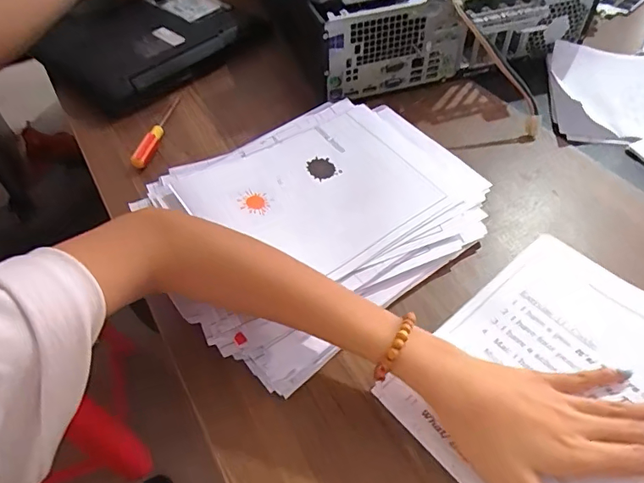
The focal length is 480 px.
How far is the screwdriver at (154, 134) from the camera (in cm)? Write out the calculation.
Edges: (180, 96), (134, 167)
Real size parallel to the image plane ≈ 9.2 cm
Size in the image = sqrt((180 - 134)^2 + (167 - 96)^2) = 85 px
Distance = focal length * real size / size in the image = 480 * 9.2 / 85 = 52.0 cm
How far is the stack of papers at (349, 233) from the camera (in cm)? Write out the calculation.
Edges: (183, 318), (416, 126)
Real size parallel to the image plane ≈ 26.2 cm
Size in the image = sqrt((416 - 183)^2 + (318 - 126)^2) = 302 px
Distance = focal length * real size / size in the image = 480 * 26.2 / 302 = 41.6 cm
